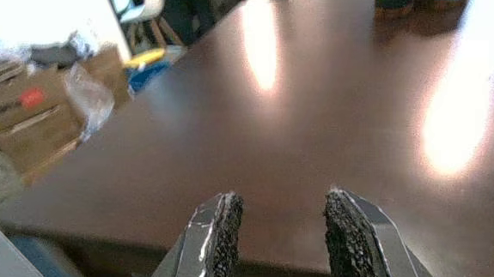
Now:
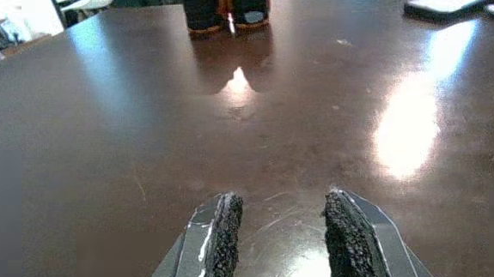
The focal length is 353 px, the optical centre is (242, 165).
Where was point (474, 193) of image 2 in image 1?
out of view
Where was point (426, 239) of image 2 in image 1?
out of view
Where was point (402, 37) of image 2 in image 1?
out of view
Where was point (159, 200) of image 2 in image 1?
out of view
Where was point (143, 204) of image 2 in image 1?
out of view
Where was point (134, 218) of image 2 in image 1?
out of view
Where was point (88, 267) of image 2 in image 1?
out of view
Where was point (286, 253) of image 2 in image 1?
out of view
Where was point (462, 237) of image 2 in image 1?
out of view
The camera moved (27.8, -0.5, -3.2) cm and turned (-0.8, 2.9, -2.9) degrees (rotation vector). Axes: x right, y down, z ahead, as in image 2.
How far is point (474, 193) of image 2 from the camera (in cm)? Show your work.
Same point in image 1: out of view, so can't triangulate
Depth by eye ~ 19.6 cm
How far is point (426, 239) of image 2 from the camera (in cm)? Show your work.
Same point in image 1: out of view, so can't triangulate
Depth by eye ~ 17.6 cm
